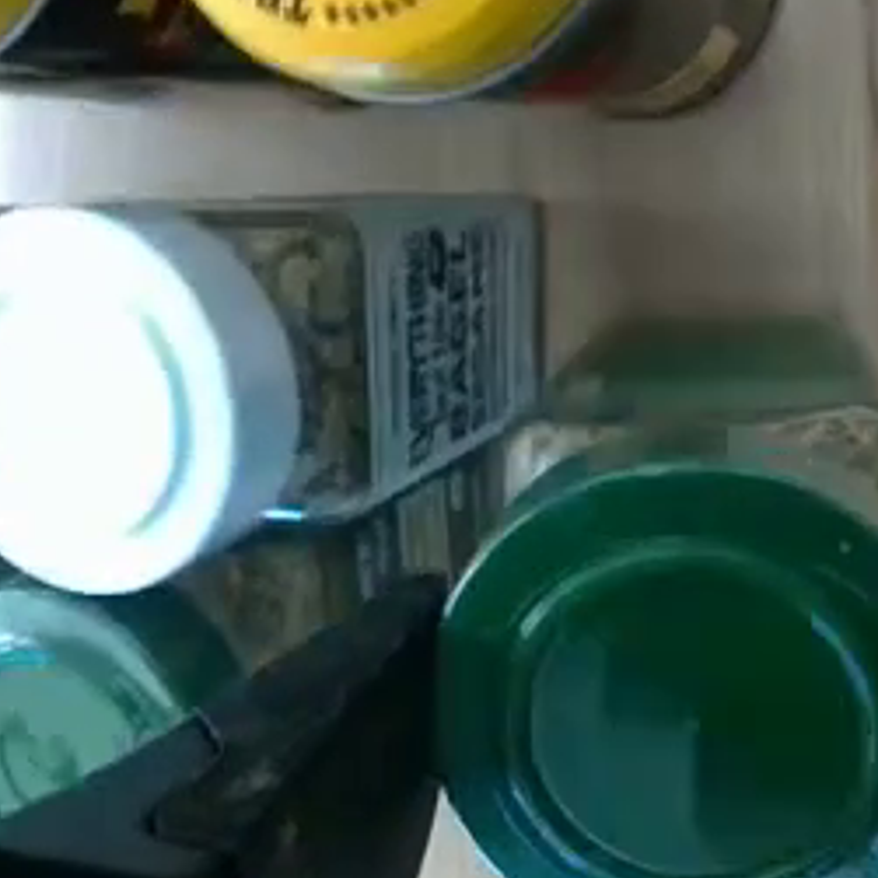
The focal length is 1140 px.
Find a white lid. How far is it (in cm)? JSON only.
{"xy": [110, 383], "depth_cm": 12.2}
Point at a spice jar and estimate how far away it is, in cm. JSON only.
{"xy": [211, 372], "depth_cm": 12.0}
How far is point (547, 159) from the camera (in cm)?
21.5
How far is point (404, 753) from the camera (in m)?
0.077
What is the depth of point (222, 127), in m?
0.236
